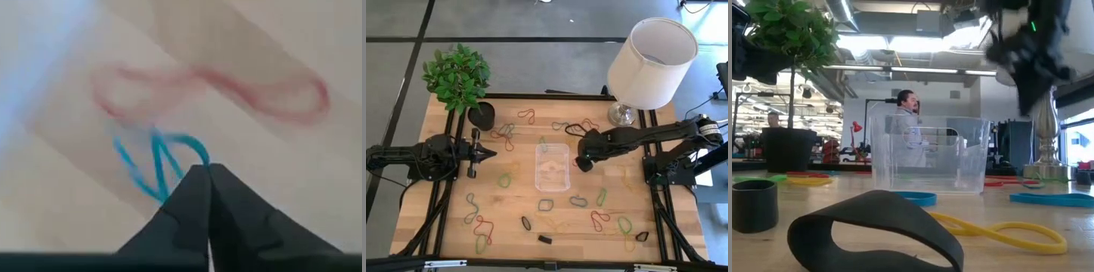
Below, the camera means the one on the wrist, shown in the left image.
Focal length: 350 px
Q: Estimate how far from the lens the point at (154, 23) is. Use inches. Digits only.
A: 8.7
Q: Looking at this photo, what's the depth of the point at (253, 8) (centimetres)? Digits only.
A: 22.2
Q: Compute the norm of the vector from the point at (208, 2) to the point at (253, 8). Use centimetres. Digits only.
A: 2.9
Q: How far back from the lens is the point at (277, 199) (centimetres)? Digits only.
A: 23.2
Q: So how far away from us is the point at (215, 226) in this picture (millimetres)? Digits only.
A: 91
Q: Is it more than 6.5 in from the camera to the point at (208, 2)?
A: Yep
